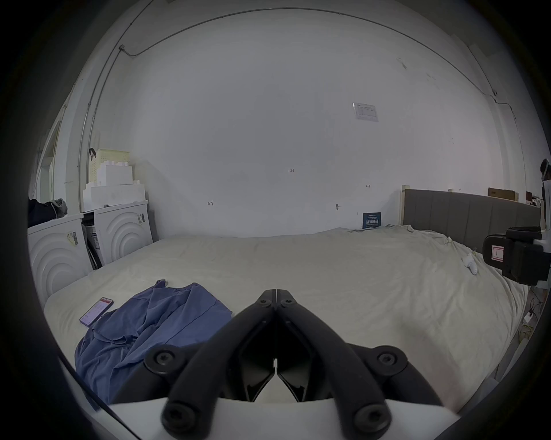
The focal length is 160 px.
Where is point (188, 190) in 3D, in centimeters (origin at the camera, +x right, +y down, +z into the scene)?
(-71.9, -24.5, 119.9)

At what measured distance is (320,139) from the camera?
1087 millimetres

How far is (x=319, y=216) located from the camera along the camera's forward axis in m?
1.191

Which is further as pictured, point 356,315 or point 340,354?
point 356,315

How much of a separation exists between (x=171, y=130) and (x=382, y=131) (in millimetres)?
1808

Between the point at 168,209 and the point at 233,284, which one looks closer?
the point at 233,284

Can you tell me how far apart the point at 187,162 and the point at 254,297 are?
3.930 ft

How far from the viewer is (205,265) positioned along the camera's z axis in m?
0.667

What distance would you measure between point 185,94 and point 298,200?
1.411 m

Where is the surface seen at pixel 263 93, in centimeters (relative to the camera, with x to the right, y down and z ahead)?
(-9.8, -100.1, 102.5)

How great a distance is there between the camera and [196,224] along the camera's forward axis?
49.06 inches

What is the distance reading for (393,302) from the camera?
1.137 feet

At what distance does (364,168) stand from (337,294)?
1.052m

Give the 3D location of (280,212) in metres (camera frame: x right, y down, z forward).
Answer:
(0.031, -0.055, 1.198)

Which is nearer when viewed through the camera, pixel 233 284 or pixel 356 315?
pixel 356 315

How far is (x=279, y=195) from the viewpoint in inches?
46.32

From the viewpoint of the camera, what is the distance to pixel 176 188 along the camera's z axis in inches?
47.22

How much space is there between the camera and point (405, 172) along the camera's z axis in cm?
108.8

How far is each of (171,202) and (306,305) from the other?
1.344 metres

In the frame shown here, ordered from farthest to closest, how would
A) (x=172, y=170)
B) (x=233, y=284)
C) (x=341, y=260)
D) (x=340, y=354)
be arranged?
(x=172, y=170), (x=341, y=260), (x=233, y=284), (x=340, y=354)

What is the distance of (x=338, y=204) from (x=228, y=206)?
0.840 meters

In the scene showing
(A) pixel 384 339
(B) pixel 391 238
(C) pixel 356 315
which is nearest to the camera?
(A) pixel 384 339

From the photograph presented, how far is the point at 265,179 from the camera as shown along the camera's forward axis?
3.804ft
